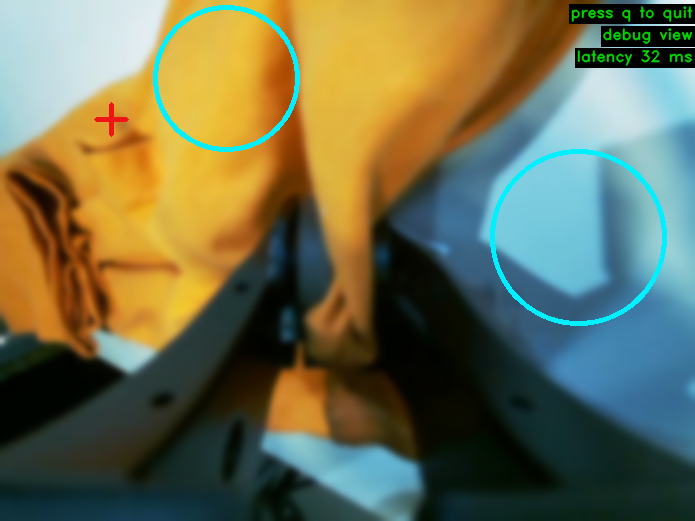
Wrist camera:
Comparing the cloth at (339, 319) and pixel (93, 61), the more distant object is pixel (93, 61).
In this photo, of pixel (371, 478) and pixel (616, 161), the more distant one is pixel (371, 478).
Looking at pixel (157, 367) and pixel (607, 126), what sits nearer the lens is pixel (157, 367).
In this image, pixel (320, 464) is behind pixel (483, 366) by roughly 5 inches.
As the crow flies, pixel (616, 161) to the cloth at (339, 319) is 3 inches.
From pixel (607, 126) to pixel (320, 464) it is 7 inches.
